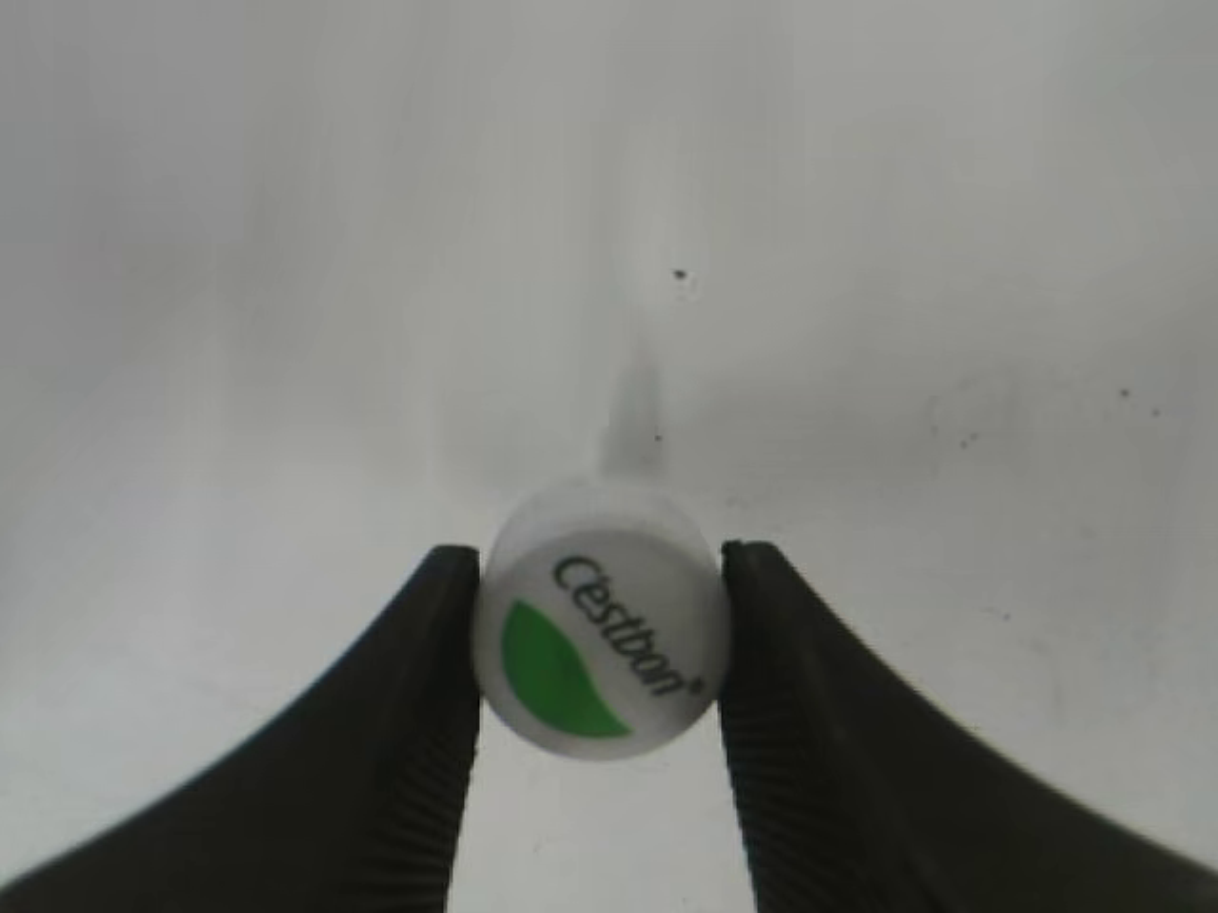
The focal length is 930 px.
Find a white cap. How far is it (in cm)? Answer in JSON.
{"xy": [602, 622], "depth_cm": 10.3}
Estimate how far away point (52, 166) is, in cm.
12.3
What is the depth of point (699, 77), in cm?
12.0
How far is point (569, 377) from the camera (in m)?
0.125
